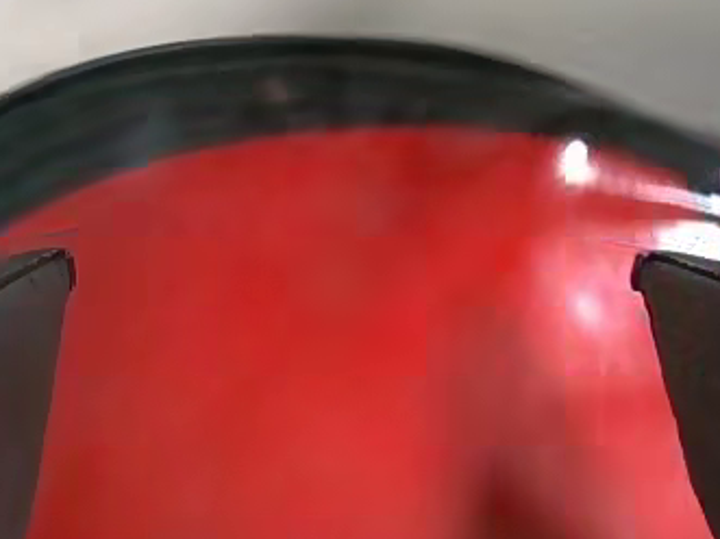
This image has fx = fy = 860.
depth of the spot at (449,398):
146 mm
the spot at (570,496) z-depth:
136 mm
foreground pick, the spot at (703,209) vs the spot at (42,70):
the spot at (703,209)
the spot at (135,85) depth (from camera):
177 mm
the spot at (542,222) z distance from camera:
169 mm
